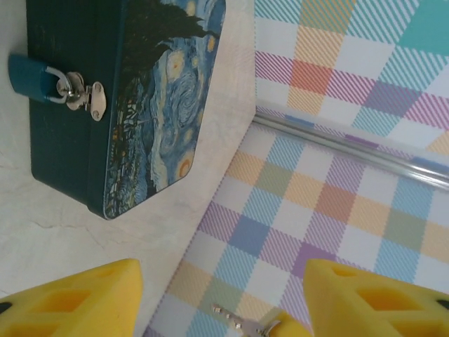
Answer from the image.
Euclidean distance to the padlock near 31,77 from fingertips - 6.5 inches
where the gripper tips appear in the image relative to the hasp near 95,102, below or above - below
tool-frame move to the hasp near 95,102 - 2.9 inches left / 1.5 inches up / 3.7 inches forward
